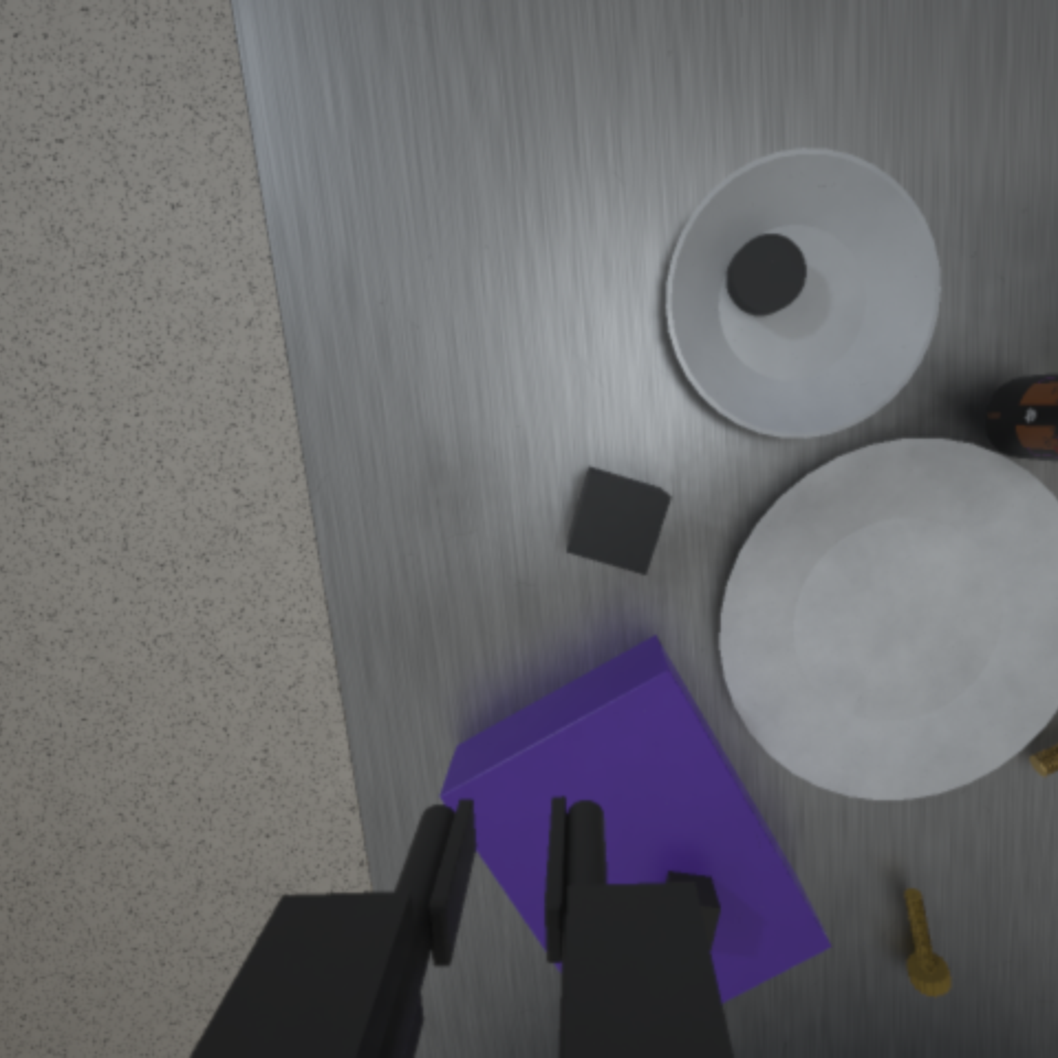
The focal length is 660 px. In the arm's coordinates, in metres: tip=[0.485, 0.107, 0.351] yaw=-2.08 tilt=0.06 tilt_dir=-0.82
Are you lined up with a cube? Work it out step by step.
Cube: pixel (618, 521)
Spot straight below the gripper: (555, 518)
Error right in the image ≈ 0.038 m
Error up in the image ≈ 0.005 m
Image right, in the arm's axes = (cos(yaw), sin(yaw)) = (cos(-2.08), sin(-2.08)) = (-0.487, -0.873)
Image up, in the arm's axes = (-sin(yaw), cos(yaw)) = (0.873, -0.487)
Move = error right × image right + error up × image up = 0.038 × (-0.487, -0.873) + 0.005 × (0.873, -0.487) = (-0.014, -0.036) m
Goal = tip + move = (0.485, 0.107) + (-0.014, -0.036) = (0.471, 0.071) m
Length of the move = √((-0.014)² + (-0.036)²) = 0.039 m
Lined up (within 0.02 m)? 0.039 ≥ 0.02, so no
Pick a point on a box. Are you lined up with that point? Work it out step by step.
Box: pixel (649, 803)
Spot straight below the gripper: (555, 518)
Error right in the image ≈ 0.053 m
Error up in the image ≈ -0.169 m
Image right, in the arm's axes = (cos(yaw), sin(yaw)) = (cos(-2.08), sin(-2.08)) = (-0.487, -0.873)
Image up, in the arm's axes = (-sin(yaw), cos(yaw)) = (0.873, -0.487)
Move = error right × image right + error up × image up = 0.053 × (-0.487, -0.873) + (-0.169) × (0.873, -0.487) = (-0.173, 0.036) m
Goal = tip + move = (0.485, 0.107) + (-0.173, 0.036) = (0.312, 0.143) m
Length of the move = √((-0.173)² + 0.036²) = 0.177 m
Lined up (within 0.02 m)? 0.177 ≥ 0.02, so no
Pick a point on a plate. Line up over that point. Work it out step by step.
Plate: pixel (836, 311)
Spot straight below the gripper: (555, 518)
Error right in the image ≈ 0.182 m
Error up in the image ≈ 0.128 m
Image right, in the arm's axes = (cos(yaw), sin(yaw)) = (cos(-2.08), sin(-2.08)) = (-0.487, -0.873)
Image up, in the arm's axes = (-sin(yaw), cos(yaw)) = (0.873, -0.487)
Move = error right × image right + error up × image up = 0.182 × (-0.487, -0.873) + 0.128 × (0.873, -0.487) = (0.023, -0.221) m
Goal = tip + move = (0.485, 0.107) + (0.023, -0.221) = (0.508, -0.114) m
Length of the move = √(0.023² + (-0.221)²) = 0.222 m
Already lined up (within 0.02 m)? 0.222 ≥ 0.02, so no
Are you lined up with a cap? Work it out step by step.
Cap: pixel (765, 274)
Spot straight below the gripper: (555, 518)
Error right in the image ≈ 0.131 m
Error up in the image ≈ 0.147 m
Image right, in the arm's axes = (cos(yaw), sin(yaw)) = (cos(-2.08), sin(-2.08)) = (-0.487, -0.873)
Image up, in the arm's axes = (-sin(yaw), cos(yaw)) = (0.873, -0.487)
Move = error right × image right + error up × image up = 0.131 × (-0.487, -0.873) + 0.147 × (0.873, -0.487) = (0.065, -0.186) m
Goal = tip + move = (0.485, 0.107) + (0.065, -0.186) = (0.550, -0.079) m
Length of the move = √(0.065² + (-0.186)²) = 0.197 m
Lined up (within 0.02 m)? 0.197 ≥ 0.02, so no
